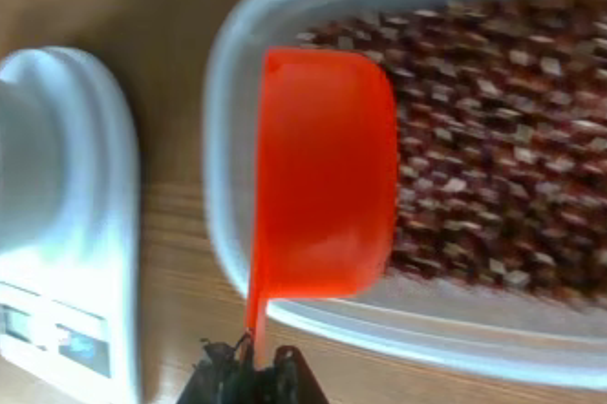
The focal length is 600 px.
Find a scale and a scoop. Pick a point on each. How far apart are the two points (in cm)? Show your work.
Scale: at (63, 284), depth ≈ 37.7 cm
Scoop: at (328, 128), depth ≈ 11.6 cm
Difference in the image plane ≈ 16.5 cm
Depth difference = 37.7 - 11.6 = 26.1 cm
Straight-line distance = √(difference in the image plane² + depth difference²) = √(16.5² + 26.1²) = 30.9 cm
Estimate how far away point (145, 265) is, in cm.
35.9
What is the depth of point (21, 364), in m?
0.427
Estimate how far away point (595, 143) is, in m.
0.161
